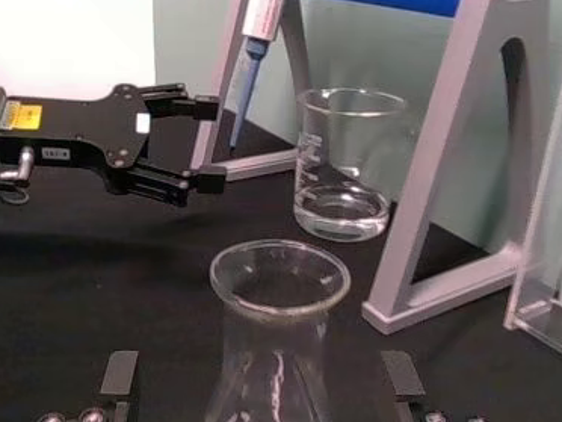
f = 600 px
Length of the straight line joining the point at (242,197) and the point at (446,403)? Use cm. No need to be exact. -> Approximately 31 centimeters.
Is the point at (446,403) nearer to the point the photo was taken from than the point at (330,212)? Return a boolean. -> True
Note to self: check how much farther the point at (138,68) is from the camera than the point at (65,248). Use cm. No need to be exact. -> Something like 62 centimeters.
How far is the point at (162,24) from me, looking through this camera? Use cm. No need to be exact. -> Roughly 104 centimeters from the viewpoint.
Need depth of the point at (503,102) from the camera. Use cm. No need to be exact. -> The point at (503,102) sits about 49 centimeters away.
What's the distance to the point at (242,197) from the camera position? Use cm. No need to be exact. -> 60 centimeters from the camera.
